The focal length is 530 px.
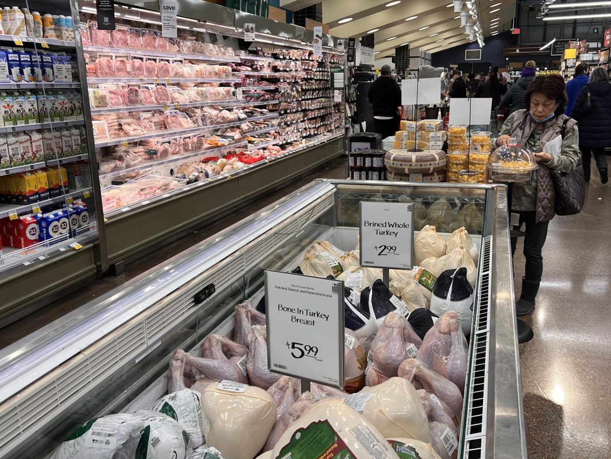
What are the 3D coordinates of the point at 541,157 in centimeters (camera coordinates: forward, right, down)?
(327, 147, -45)

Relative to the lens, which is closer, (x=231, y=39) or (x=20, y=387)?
(x=20, y=387)

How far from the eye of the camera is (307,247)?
8.50 ft

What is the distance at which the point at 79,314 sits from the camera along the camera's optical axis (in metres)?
1.35

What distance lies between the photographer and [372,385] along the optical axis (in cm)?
159

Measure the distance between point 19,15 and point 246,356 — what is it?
3395 millimetres

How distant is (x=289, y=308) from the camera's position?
1.33 meters

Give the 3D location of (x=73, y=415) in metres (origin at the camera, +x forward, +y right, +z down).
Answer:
(1.24, -0.54, 0.43)

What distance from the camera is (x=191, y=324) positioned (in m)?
1.68

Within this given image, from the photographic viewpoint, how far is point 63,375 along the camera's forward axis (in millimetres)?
1176

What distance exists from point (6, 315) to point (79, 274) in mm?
694

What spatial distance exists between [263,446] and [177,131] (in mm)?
5253

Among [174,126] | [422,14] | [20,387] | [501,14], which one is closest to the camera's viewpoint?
[20,387]

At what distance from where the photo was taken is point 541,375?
3.14 m

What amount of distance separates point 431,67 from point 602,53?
8107mm

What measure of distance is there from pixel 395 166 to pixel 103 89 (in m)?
2.94

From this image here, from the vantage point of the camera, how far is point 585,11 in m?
28.5

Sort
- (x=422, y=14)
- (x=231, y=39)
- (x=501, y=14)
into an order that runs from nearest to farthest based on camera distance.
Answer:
(x=231, y=39) → (x=422, y=14) → (x=501, y=14)

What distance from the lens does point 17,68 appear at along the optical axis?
386cm

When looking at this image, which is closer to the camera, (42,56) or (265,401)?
(265,401)

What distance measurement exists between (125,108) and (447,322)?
4476 mm

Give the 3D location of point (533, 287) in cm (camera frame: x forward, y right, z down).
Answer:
(384, 166, 42)

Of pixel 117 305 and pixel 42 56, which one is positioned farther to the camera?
pixel 42 56
